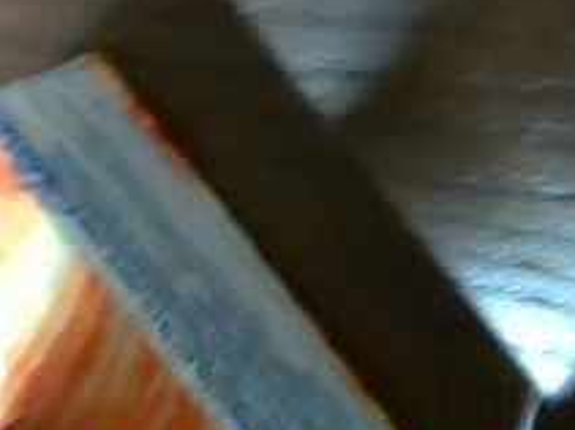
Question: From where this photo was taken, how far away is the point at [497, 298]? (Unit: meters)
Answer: That's 0.093 meters.

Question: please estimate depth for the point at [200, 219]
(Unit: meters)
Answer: The depth is 0.097 meters.

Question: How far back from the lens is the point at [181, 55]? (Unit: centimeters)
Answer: Close to 9.7 centimeters.

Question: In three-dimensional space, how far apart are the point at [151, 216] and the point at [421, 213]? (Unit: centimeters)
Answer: That's roughly 2.8 centimeters.

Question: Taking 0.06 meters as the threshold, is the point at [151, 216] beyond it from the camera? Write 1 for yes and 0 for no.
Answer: 1

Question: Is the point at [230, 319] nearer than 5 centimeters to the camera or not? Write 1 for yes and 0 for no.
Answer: 0

